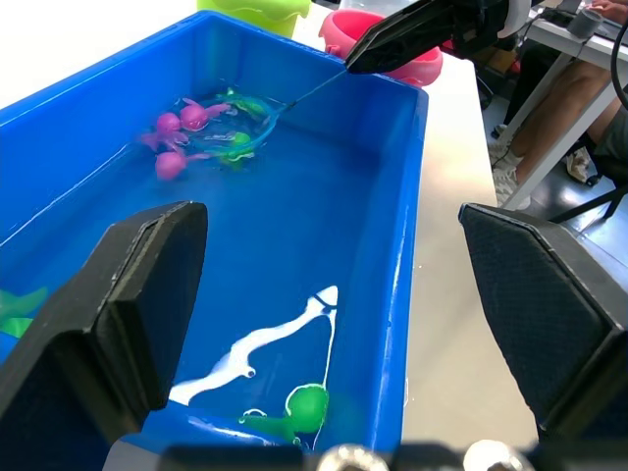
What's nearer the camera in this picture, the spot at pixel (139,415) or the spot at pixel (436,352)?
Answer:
The spot at pixel (139,415)
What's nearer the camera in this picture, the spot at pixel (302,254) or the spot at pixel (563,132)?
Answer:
The spot at pixel (302,254)
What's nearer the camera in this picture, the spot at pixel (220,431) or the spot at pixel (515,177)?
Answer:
The spot at pixel (220,431)
